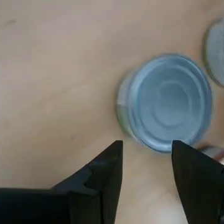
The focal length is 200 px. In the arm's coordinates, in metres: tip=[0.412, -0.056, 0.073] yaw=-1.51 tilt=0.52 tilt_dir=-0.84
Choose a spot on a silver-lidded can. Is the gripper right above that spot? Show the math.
Silver-lidded can: pixel (167, 111)
Spot straight below the gripper: (100, 132)
Error right in the picture ≈ 0.048 m
Error up in the picture ≈ 0.019 m
Picture right, in the arm's axes = (cos(yaw), sin(yaw)) = (cos(-1.51), sin(-1.51)) = (0.061, -0.998)
Picture up, in the arm's axes = (-sin(yaw), cos(yaw)) = (0.998, 0.061)
Move = error right × picture right + error up × picture up = 0.048 × (0.061, -0.998) + 0.019 × (0.998, 0.061) = (0.022, -0.047) m
Target = tip + move = (0.412, -0.056) + (0.022, -0.047) = (0.434, -0.103) m
Length of the move = √(0.022² + (-0.047)²) = 0.052 m
Lined up (within 0.02 m)? 0.052 ≥ 0.02, so no
